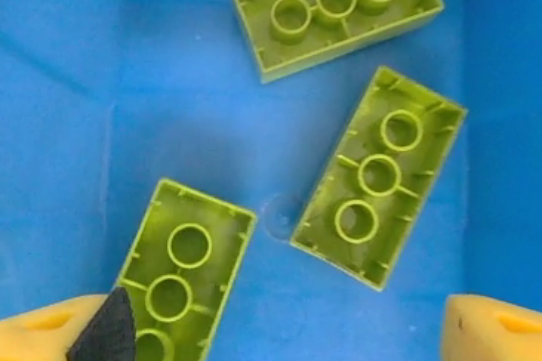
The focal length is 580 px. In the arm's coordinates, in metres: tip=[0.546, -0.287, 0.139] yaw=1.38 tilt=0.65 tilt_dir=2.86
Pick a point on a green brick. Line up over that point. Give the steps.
Green brick: pixel (313, 11)
Going straight down, the gripper lands at: (264, 273)
Gap right in the picture ≈ 0.015 m
Gap up in the picture ≈ 0.084 m
Picture right, in the arm's axes = (cos(yaw), sin(yaw)) = (cos(1.38), sin(1.38)) = (0.190, 0.982)
Picture up, in the arm's axes = (-sin(yaw), cos(yaw)) = (-0.982, 0.190)
Move = gap right × picture right + gap up × picture up = 0.015 × (0.190, 0.982) + 0.084 × (-0.982, 0.190) = (-0.080, 0.031) m
Target = tip + move = (0.546, -0.287) + (-0.080, 0.031) = (0.466, -0.256) m
Length of the move = √((-0.080)² + 0.031²) = 0.086 m
Lined up before the move (within 0.02 m)? 0.086 ≥ 0.02, so no
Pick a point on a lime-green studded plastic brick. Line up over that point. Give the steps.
Lime-green studded plastic brick: pixel (372, 193)
Going straight down, the gripper lands at: (264, 273)
Gap right in the picture ≈ 0.034 m
Gap up in the picture ≈ 0.026 m
Picture right, in the arm's axes = (cos(yaw), sin(yaw)) = (cos(1.38), sin(1.38)) = (0.190, 0.982)
Picture up, in the arm's axes = (-sin(yaw), cos(yaw)) = (-0.982, 0.190)
Move = gap right × picture right + gap up × picture up = 0.034 × (0.190, 0.982) + 0.026 × (-0.982, 0.190) = (-0.019, 0.038) m
Target = tip + move = (0.546, -0.287) + (-0.019, 0.038) = (0.527, -0.249) m
Length of the move = √((-0.019)² + 0.038²) = 0.042 m
Lined up before the move (within 0.02 m)? 0.042 ≥ 0.02, so no
